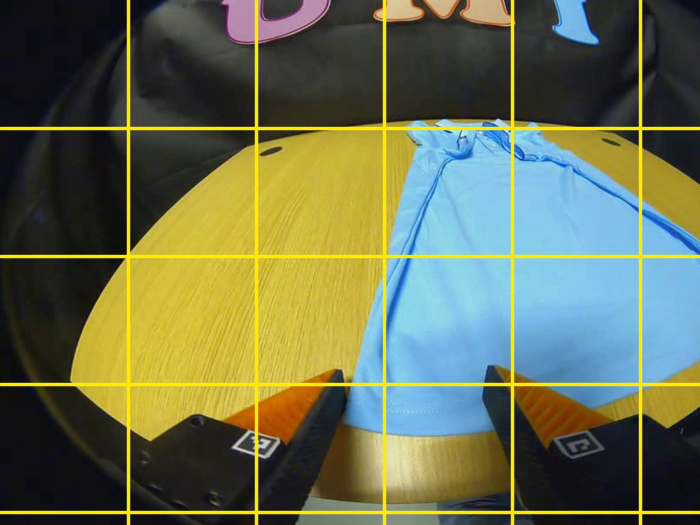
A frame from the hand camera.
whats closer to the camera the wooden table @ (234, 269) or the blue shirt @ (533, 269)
The blue shirt

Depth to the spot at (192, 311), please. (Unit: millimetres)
Roughly 224 mm

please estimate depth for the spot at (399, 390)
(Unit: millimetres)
Roughly 139 mm

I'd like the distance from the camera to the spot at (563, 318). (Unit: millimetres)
Roughly 139 mm

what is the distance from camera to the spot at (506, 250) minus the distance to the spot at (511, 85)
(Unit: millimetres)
Roughly -264 mm

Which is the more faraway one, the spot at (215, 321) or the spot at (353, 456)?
The spot at (215, 321)

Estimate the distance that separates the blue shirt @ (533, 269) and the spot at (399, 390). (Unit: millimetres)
Roughly 139 mm

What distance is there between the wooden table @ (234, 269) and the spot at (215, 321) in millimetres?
Roughly 64 mm

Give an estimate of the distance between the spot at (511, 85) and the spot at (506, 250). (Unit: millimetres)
Roughly 598 mm

